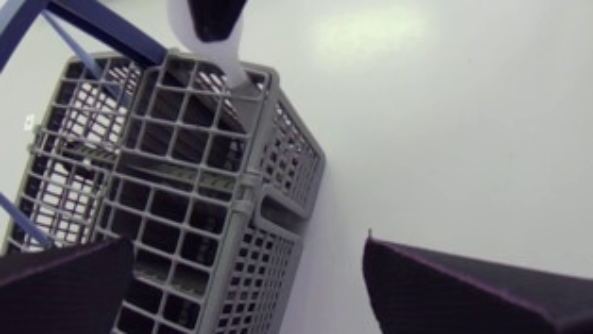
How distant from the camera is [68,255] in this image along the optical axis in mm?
71

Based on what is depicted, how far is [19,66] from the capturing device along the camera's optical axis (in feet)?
1.449

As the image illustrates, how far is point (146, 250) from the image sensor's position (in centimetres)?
18.5

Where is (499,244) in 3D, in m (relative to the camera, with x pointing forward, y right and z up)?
(0.252, 0.132, -0.051)

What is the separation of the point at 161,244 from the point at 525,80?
0.262 metres

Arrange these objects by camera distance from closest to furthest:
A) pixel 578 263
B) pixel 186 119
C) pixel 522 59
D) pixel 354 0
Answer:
pixel 186 119 → pixel 578 263 → pixel 522 59 → pixel 354 0

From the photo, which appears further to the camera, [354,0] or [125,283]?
[354,0]

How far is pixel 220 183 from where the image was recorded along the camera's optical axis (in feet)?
0.608

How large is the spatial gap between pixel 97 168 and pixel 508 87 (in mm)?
272

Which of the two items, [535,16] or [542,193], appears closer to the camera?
[542,193]

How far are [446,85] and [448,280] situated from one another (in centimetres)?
24.6

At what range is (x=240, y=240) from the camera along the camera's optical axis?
181 millimetres

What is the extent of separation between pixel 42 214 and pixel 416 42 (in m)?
0.281

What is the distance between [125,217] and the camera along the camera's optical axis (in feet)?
0.638

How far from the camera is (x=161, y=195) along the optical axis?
0.195 meters

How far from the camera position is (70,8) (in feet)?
0.477

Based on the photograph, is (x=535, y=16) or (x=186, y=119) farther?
(x=535, y=16)

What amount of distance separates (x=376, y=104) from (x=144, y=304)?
205mm

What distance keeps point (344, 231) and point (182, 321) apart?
0.137m

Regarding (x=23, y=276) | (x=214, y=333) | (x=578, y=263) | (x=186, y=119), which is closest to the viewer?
(x=23, y=276)

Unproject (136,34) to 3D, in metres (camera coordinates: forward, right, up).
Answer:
(0.185, -0.075, 0.062)

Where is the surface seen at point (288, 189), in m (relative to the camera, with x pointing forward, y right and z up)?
(0.240, -0.005, -0.013)

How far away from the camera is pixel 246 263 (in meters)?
0.197
